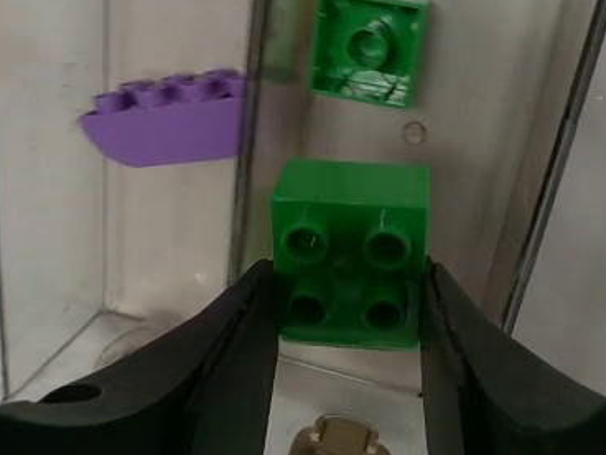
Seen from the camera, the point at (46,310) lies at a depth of 296 mm.
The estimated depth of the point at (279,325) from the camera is 140 mm.
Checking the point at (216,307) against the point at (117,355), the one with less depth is the point at (216,307).
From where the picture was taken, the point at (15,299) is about 300 mm away.
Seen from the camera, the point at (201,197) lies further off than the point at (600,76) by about 60 mm.
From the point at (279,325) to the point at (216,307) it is 28 mm.
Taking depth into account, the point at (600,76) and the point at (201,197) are 151 mm apart.
